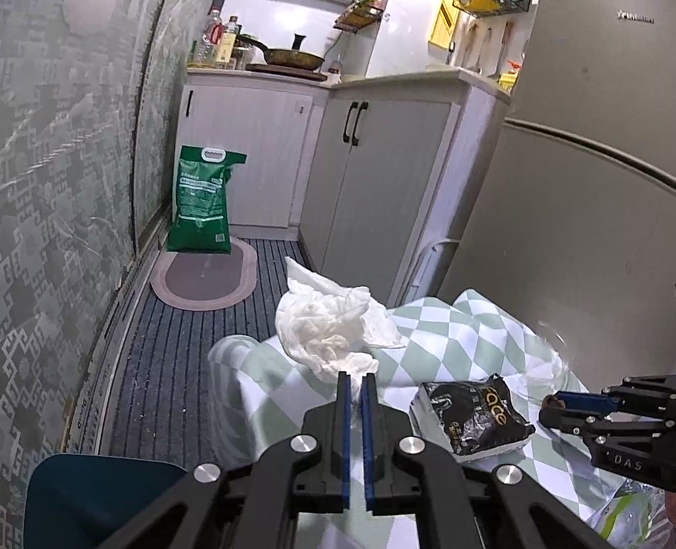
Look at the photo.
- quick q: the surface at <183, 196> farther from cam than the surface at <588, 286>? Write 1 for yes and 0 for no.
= 1
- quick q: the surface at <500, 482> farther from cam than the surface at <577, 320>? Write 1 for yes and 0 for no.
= 0
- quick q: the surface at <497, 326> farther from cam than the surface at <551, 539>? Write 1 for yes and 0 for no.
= 1
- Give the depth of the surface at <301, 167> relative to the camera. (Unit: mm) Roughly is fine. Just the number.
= 1289
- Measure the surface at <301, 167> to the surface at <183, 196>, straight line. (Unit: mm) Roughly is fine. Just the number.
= 501
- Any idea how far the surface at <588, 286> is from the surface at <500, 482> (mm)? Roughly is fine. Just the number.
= 346
